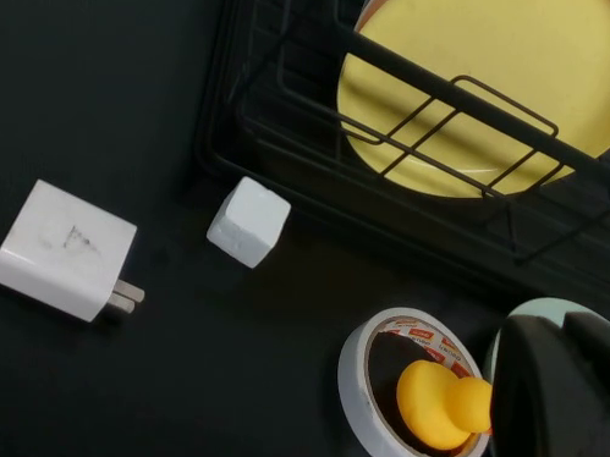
After a left-right flip of the picture, where would the tape roll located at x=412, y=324 sit relative to the charger: right or left?
1. left
2. right
Answer: 1
If x increases rightward in the image, is the image x of the tape roll minus the image x of the charger negative or positive?
1. negative
2. positive
Answer: 2
